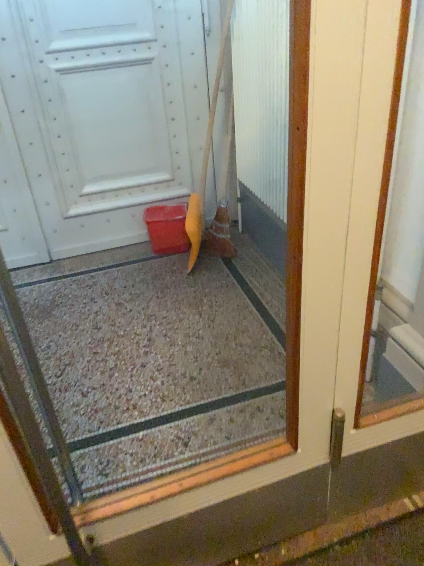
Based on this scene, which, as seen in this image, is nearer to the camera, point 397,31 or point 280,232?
point 397,31

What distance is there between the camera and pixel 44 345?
93.6 inches

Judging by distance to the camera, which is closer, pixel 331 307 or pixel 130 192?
pixel 331 307

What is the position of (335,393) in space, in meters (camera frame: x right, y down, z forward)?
(0.31, 0.29, 1.18)

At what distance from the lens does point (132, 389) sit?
6.84ft

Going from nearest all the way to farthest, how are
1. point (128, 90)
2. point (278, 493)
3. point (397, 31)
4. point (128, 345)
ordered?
1. point (397, 31)
2. point (278, 493)
3. point (128, 345)
4. point (128, 90)

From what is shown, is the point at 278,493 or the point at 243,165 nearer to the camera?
the point at 278,493

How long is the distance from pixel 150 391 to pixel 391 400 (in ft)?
3.27

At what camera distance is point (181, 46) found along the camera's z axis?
2.82m

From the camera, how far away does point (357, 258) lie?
0.98 metres

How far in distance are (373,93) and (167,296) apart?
204 centimetres

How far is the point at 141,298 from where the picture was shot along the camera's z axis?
8.95 feet

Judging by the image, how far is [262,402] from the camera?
6.44ft

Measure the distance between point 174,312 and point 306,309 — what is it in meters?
1.64

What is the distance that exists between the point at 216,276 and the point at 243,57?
1.23 metres

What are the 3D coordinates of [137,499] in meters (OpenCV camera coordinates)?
(-0.18, 0.55, 1.15)

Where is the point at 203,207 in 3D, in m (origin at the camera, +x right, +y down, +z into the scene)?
(-0.06, -0.49, 3.35)

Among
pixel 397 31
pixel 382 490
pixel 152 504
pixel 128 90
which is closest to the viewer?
pixel 397 31

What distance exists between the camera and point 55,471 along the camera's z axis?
1.28 meters

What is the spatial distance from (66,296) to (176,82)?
1.48m

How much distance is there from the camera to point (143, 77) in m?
2.86

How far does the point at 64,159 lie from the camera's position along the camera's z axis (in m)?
2.75

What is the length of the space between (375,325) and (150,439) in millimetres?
978
